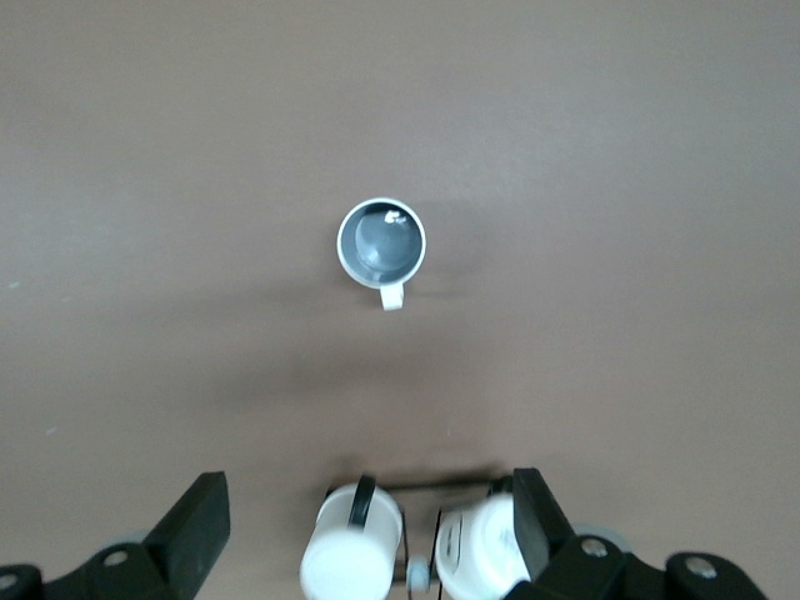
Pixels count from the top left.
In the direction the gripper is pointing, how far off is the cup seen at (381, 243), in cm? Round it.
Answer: About 39 centimetres
